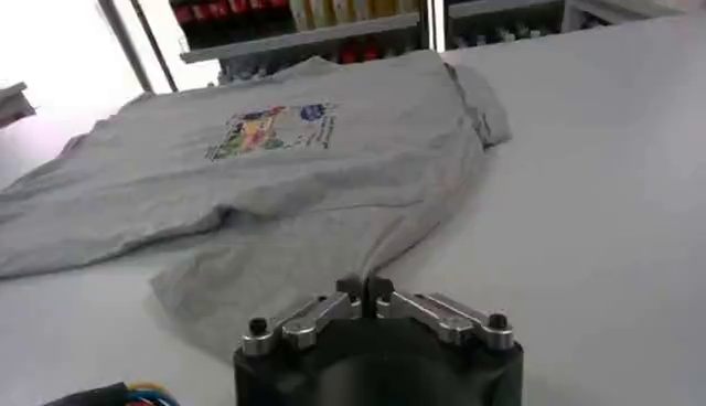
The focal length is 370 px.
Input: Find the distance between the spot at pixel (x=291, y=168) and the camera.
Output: Somewhere near 36 centimetres.
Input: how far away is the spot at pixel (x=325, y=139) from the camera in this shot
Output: About 40 centimetres from the camera.
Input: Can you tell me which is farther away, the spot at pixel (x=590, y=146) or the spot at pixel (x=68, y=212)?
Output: That would be the spot at pixel (x=68, y=212).
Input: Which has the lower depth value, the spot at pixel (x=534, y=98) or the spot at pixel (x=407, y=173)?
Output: It's the spot at pixel (x=407, y=173).
